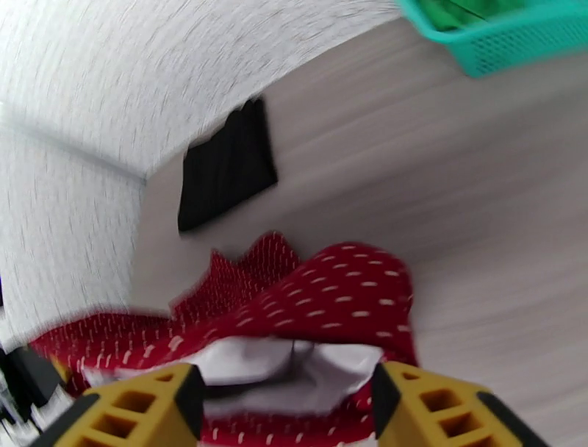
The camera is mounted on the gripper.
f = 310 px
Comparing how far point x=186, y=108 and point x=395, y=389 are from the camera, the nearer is point x=395, y=389.
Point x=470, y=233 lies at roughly 10.4 inches from the camera.
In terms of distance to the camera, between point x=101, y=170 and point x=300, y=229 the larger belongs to point x=101, y=170.
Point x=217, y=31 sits 18.0 inches from the camera.
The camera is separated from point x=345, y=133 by 15.7 inches.
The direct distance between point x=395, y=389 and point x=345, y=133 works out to 14.7 inches.
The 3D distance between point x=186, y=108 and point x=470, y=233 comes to 24.1 inches.
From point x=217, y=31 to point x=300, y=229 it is 15.1 inches.
